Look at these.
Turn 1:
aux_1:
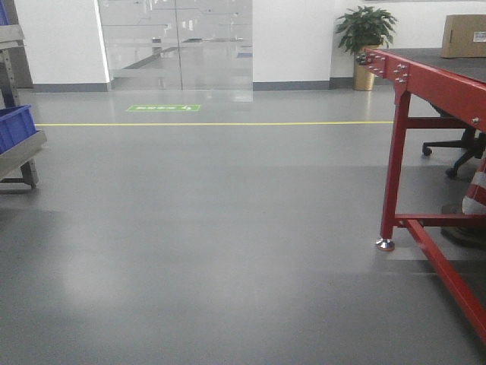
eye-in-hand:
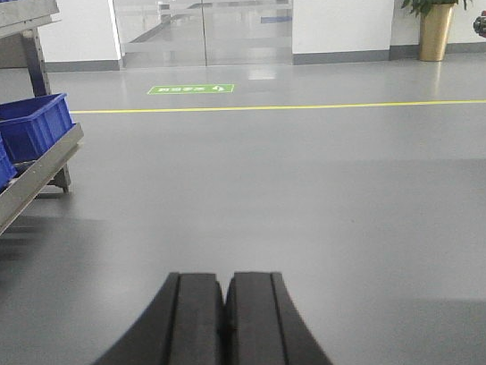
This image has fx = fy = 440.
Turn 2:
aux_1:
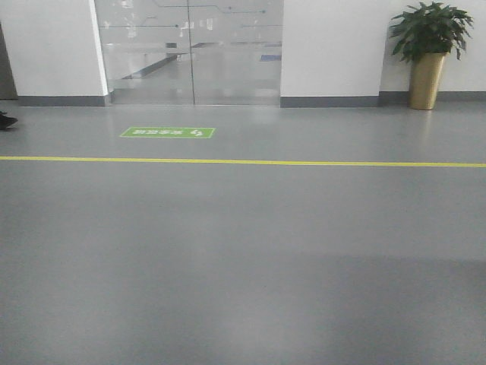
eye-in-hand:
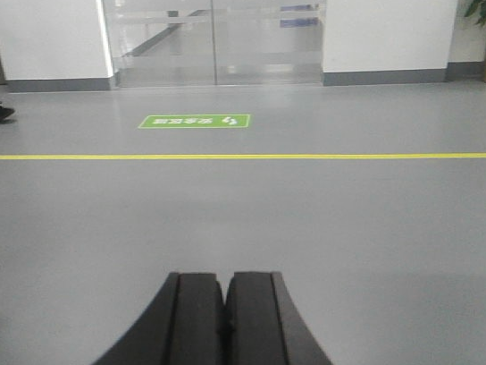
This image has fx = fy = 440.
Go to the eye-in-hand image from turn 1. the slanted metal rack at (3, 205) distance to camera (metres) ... 1.33
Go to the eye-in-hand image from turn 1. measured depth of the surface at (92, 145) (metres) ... 2.68
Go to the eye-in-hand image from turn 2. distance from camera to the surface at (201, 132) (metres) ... 2.75
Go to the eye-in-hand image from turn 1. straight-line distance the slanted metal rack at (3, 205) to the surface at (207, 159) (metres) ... 1.25
